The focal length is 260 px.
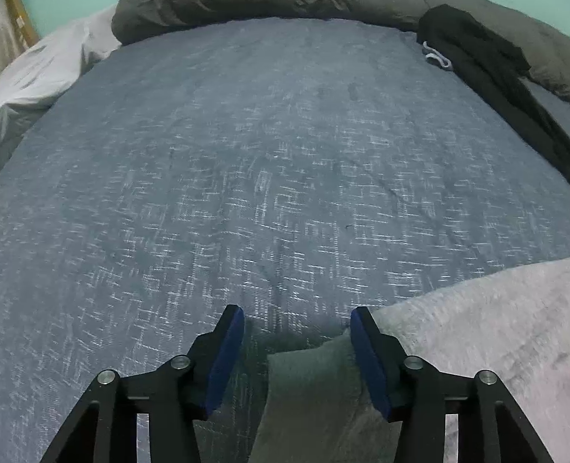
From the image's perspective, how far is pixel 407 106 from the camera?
0.282 metres

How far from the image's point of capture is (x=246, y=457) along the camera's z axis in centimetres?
10.6

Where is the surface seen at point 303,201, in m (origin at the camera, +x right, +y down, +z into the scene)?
(0.014, -0.023, 0.200)

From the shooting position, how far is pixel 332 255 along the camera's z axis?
0.175 meters

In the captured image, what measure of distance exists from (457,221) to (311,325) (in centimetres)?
15.0

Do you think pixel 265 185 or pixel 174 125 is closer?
pixel 265 185

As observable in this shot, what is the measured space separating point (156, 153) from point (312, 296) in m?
0.207

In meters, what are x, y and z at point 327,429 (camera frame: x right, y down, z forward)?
(0.019, 0.094, 0.098)

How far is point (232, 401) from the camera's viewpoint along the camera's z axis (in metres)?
0.124

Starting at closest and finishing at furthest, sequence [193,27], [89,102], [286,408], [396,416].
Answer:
1. [396,416]
2. [286,408]
3. [89,102]
4. [193,27]

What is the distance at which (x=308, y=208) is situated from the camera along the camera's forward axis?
0.196 m

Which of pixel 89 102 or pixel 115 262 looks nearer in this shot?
pixel 115 262

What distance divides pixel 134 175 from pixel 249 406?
0.221 metres

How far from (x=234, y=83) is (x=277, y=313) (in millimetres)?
305

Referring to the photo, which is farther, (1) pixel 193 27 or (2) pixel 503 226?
(1) pixel 193 27

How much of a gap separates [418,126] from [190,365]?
30.7cm

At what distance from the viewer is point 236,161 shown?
0.741ft

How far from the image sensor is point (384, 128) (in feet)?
0.833

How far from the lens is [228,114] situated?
0.271 meters

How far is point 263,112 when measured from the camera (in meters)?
0.270

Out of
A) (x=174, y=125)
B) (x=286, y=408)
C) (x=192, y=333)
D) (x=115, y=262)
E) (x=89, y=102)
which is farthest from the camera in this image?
(x=89, y=102)

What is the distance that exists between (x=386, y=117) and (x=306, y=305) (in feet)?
0.751

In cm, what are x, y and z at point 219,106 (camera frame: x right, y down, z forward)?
(-7.8, -14.9, 28.2)
